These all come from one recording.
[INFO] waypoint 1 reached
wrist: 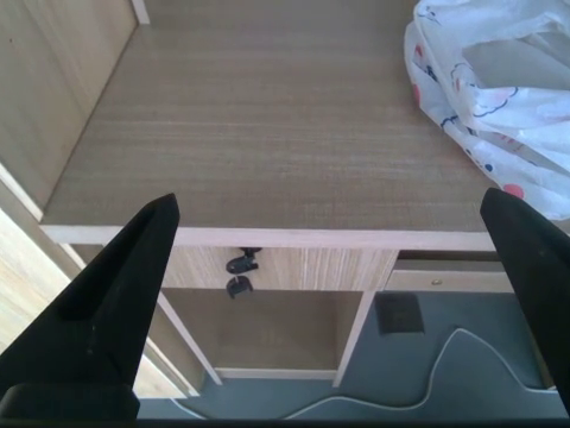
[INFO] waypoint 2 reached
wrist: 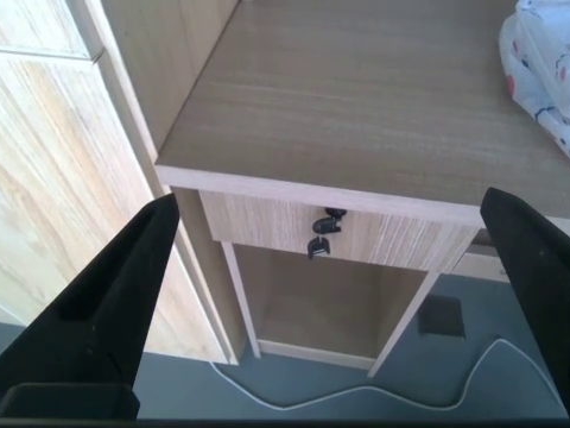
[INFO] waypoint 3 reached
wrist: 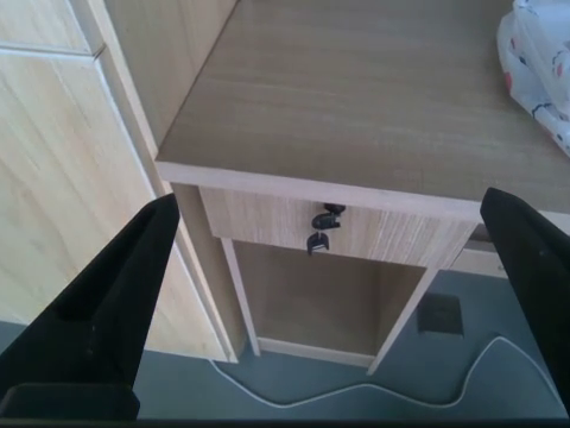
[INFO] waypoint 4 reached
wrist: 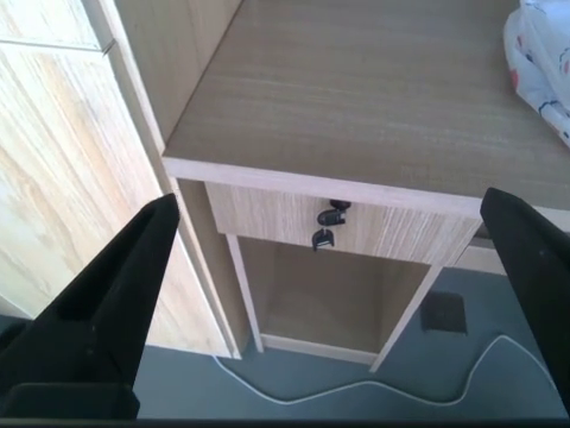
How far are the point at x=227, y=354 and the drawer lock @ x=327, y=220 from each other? Roughly 59.6 centimetres.
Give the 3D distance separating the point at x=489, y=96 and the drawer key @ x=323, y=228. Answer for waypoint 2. Around 24.4 centimetres, point to point.
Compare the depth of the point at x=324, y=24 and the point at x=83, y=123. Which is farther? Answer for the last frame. The farther one is the point at x=324, y=24.
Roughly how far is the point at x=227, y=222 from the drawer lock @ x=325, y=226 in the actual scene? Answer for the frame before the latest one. About 12.9 centimetres.
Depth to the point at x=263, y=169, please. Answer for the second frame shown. Approximately 37.0 centimetres.
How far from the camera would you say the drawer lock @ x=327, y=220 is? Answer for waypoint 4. 40.0 centimetres.
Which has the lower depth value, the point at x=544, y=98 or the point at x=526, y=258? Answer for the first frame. The point at x=526, y=258 is closer.
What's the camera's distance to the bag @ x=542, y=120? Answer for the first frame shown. Maybe 29.9 centimetres.
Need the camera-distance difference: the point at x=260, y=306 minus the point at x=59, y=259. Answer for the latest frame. 22.2 centimetres more distance.
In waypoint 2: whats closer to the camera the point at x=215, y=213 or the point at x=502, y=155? The point at x=502, y=155, by the look of it.
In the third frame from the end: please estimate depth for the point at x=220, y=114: 41.7 centimetres, roughly.
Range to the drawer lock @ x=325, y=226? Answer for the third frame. The drawer lock @ x=325, y=226 sits about 39.9 centimetres away.
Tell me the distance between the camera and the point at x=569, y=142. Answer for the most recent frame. About 36.9 centimetres.
